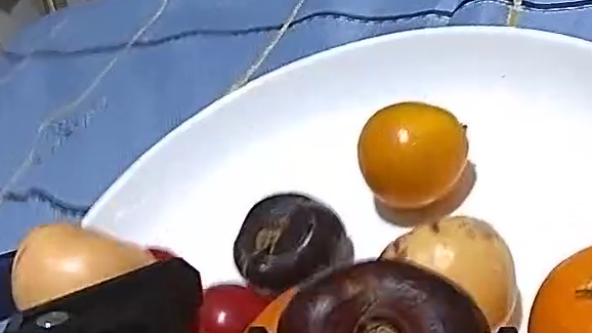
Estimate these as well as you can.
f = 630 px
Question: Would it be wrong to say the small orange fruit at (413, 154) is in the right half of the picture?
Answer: no

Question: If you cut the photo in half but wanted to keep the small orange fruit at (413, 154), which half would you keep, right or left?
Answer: right

